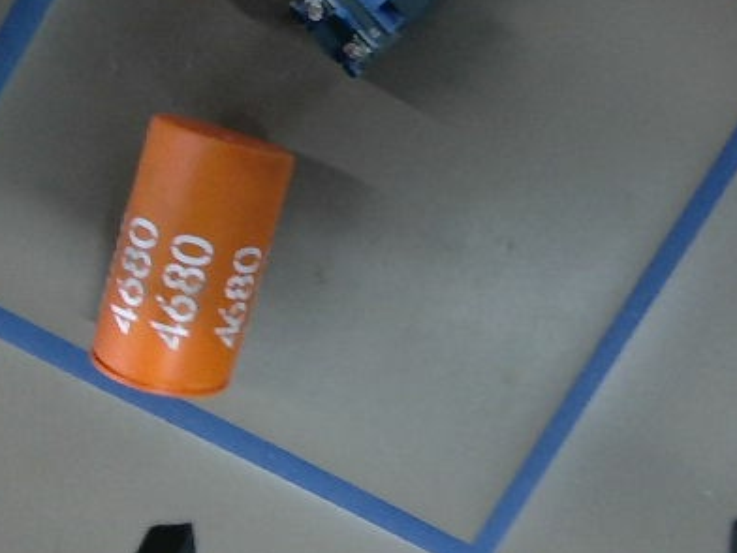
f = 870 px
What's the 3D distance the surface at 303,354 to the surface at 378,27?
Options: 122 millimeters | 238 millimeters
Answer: 122 millimeters
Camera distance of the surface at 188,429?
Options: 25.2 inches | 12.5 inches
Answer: 12.5 inches
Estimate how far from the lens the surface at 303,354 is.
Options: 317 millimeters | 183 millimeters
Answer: 317 millimeters
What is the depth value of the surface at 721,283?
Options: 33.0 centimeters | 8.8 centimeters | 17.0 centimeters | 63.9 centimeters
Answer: 33.0 centimeters
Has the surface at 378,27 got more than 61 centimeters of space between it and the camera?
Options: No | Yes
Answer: No
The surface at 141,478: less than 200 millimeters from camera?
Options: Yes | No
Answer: No
